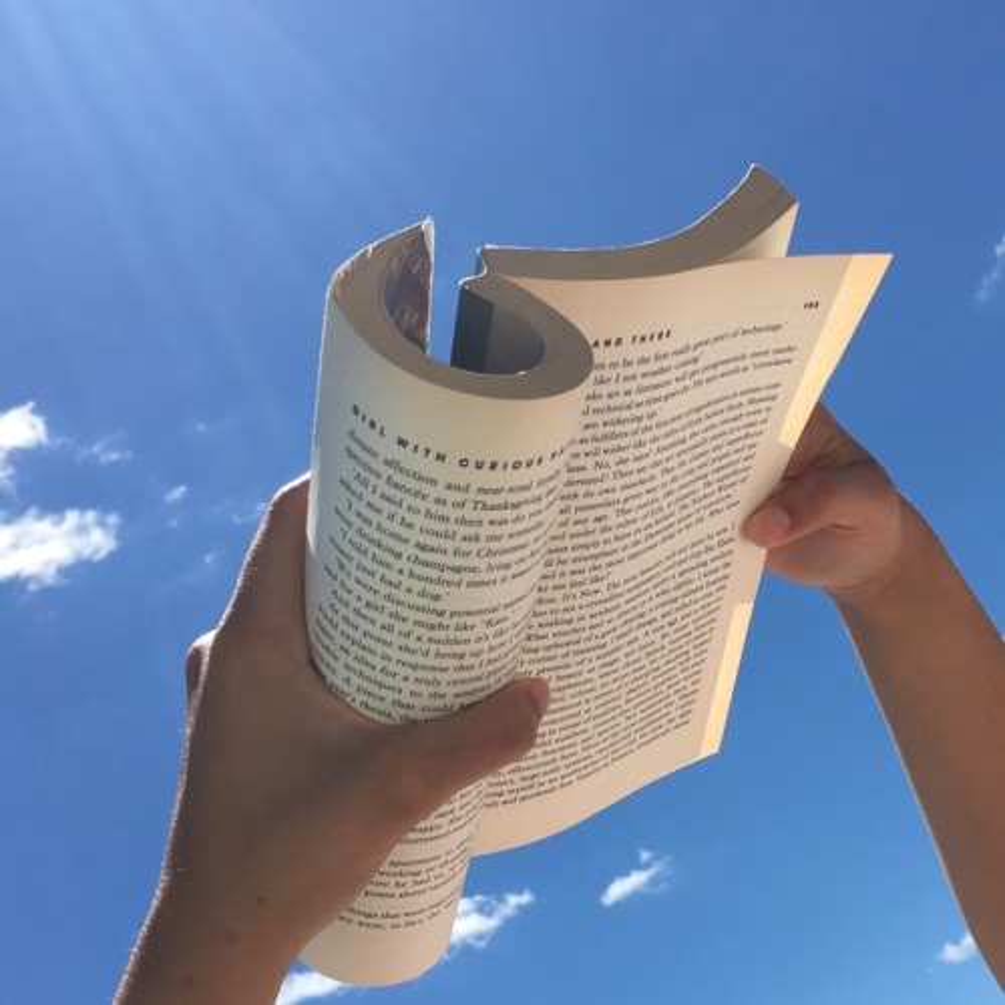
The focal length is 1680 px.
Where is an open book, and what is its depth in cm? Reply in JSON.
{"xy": [557, 517], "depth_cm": 42.4}
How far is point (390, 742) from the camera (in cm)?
40.4
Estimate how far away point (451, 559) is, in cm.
38.3
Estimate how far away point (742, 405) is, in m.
0.492
